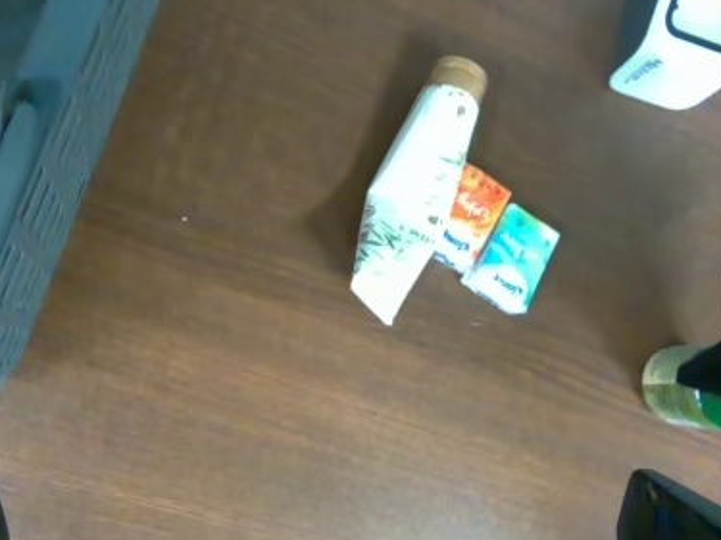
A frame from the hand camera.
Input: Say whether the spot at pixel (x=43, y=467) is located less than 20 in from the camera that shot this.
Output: yep
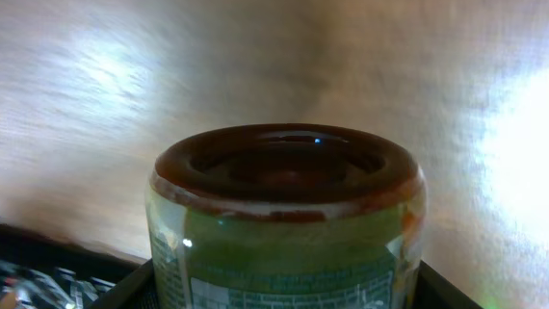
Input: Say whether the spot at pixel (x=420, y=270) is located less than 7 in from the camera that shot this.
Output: yep
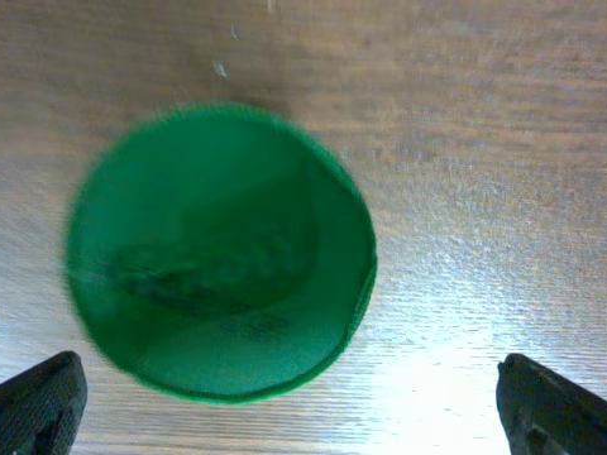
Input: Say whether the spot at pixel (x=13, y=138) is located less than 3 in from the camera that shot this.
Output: nope
